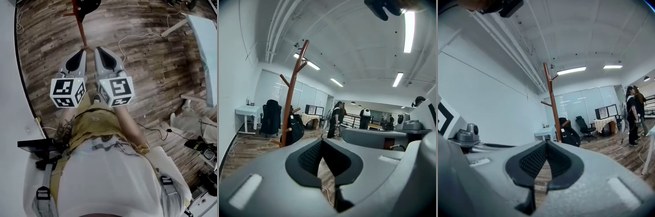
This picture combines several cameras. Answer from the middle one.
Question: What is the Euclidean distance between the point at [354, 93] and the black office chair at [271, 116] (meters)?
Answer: 4.765 m

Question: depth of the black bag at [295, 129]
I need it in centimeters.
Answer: 33.7 cm

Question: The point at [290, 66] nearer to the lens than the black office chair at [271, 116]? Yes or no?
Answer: No

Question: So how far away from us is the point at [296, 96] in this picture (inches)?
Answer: 116.2 in

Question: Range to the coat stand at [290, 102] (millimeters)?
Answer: 329 mm

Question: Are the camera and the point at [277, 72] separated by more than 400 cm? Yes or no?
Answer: No

